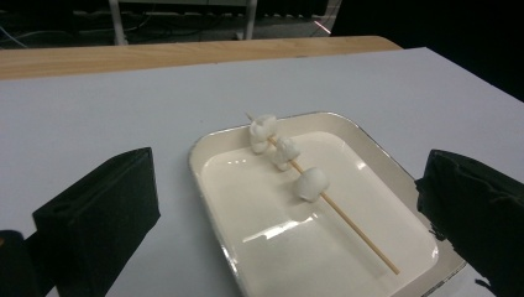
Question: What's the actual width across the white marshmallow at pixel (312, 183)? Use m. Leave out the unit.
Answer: 0.022

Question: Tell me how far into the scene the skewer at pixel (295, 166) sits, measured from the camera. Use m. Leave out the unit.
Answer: 0.197

